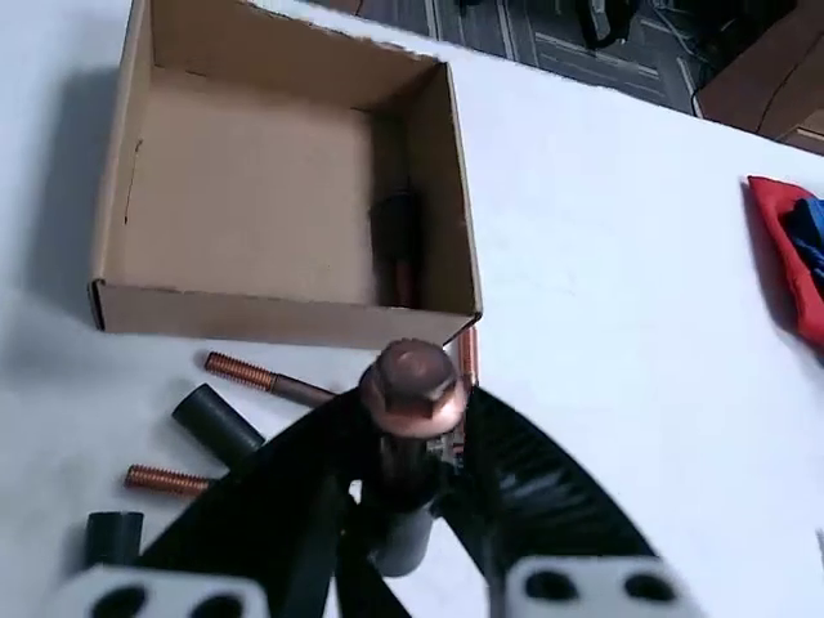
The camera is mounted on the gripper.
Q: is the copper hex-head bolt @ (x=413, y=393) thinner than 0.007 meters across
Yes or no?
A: no
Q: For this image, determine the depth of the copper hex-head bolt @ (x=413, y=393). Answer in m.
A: Its depth is about 0.105 meters.
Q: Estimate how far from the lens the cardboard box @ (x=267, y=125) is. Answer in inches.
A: Close to 12.4 inches.
